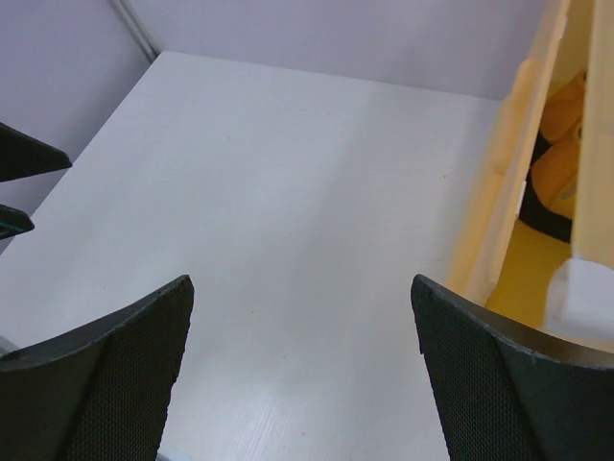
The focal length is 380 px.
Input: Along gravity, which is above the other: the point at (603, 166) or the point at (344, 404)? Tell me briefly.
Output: The point at (603, 166) is higher.
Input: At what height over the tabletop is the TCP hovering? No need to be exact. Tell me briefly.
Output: I'd estimate 15 inches.
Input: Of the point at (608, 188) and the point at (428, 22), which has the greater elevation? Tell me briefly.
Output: It's the point at (608, 188).
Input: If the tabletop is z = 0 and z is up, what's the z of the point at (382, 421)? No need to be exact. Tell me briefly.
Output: It's 0 inches up.
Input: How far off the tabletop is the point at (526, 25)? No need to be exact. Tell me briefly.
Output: It's 5 inches up.
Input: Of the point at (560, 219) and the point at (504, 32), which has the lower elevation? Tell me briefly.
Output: It's the point at (504, 32).
